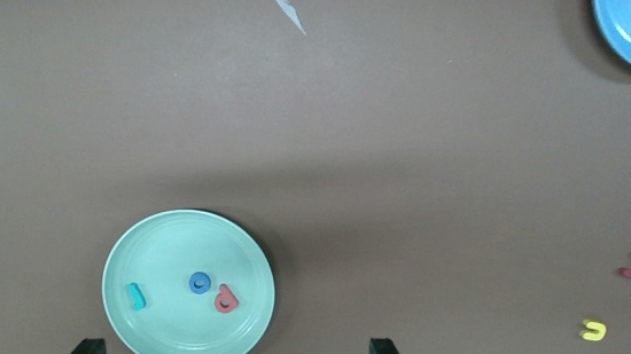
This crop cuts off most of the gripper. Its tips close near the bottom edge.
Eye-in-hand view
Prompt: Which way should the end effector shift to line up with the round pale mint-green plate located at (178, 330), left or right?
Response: To reach the round pale mint-green plate located at (178, 330), the hand has to go left.

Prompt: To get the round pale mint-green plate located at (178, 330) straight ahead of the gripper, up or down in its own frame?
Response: In the gripper's own frame, pointing straight at the round pale mint-green plate located at (178, 330) requires the gripper to move down.

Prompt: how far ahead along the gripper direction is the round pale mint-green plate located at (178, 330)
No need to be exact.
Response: Counting only the direction the gripper points, the round pale mint-green plate located at (178, 330) is ahead of the jaw tips by 14 inches.

